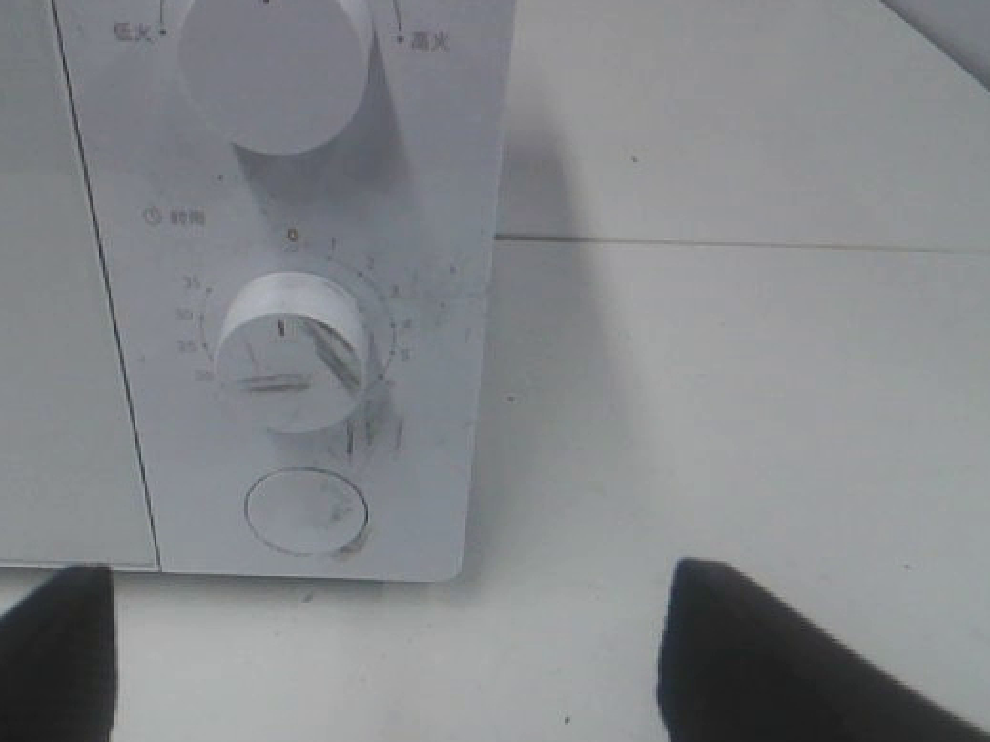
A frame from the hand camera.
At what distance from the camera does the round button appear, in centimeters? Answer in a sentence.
The depth is 27.7 cm.

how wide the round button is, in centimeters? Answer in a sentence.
That'd be about 3.5 cm.

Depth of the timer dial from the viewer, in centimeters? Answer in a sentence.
It's roughly 22.2 cm from the lens.

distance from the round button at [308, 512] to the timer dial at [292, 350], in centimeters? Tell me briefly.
Roughly 7.1 cm in a straight line.

